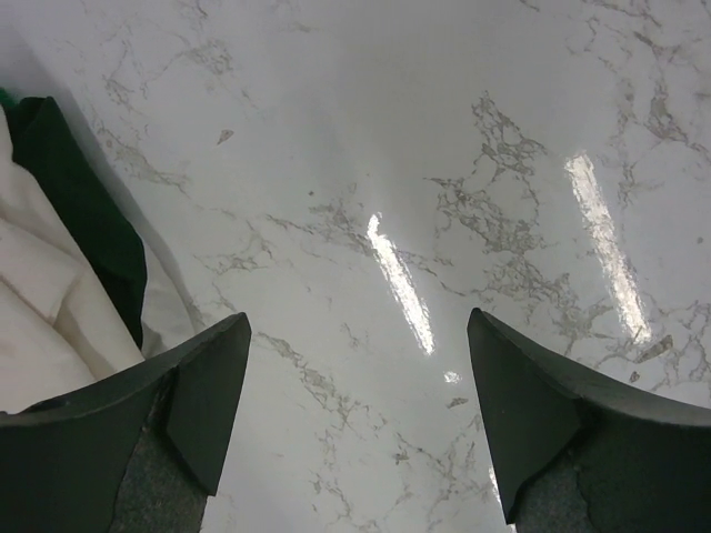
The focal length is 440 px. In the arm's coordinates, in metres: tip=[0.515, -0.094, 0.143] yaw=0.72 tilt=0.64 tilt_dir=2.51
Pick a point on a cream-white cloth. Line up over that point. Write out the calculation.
Cream-white cloth: pixel (82, 317)
Going straight down, the gripper lands at: (391, 246)
Gap right in the image: about -0.171 m
Gap up in the image: about -0.034 m
Image right, in the arm's axes = (cos(yaw), sin(yaw)) = (cos(0.72), sin(0.72)) = (0.752, 0.659)
Image up, in the arm's axes = (-sin(yaw), cos(yaw)) = (-0.659, 0.752)
Move = gap right * image right + gap up * image up = -0.171 * (0.752, 0.659) + (-0.034) * (-0.659, 0.752) = (-0.106, -0.138) m
Target = tip + move = (0.515, -0.094) + (-0.106, -0.138) = (0.409, -0.232) m
Distance to move = sqrt((-0.106)^2 + (-0.138)^2) = 0.174 m
Lined up already (within 0.02 m)? 0.174 >= 0.02, so no
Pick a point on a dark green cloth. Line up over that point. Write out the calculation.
Dark green cloth: pixel (46, 149)
Going straight down, the gripper lands at: (391, 246)
Gap right in the image: about -0.193 m
Gap up in the image: about 0.059 m
Image right, in the arm's axes = (cos(yaw), sin(yaw)) = (cos(0.72), sin(0.72)) = (0.752, 0.659)
Image up, in the arm's axes = (-sin(yaw), cos(yaw)) = (-0.659, 0.752)
Move = gap right * image right + gap up * image up = -0.193 * (0.752, 0.659) + 0.059 * (-0.659, 0.752) = (-0.184, -0.083) m
Target = tip + move = (0.515, -0.094) + (-0.184, -0.083) = (0.331, -0.177) m
Distance to move = sqrt((-0.184)^2 + (-0.083)^2) = 0.202 m
Lined up already (within 0.02 m)? 0.202 >= 0.02, so no
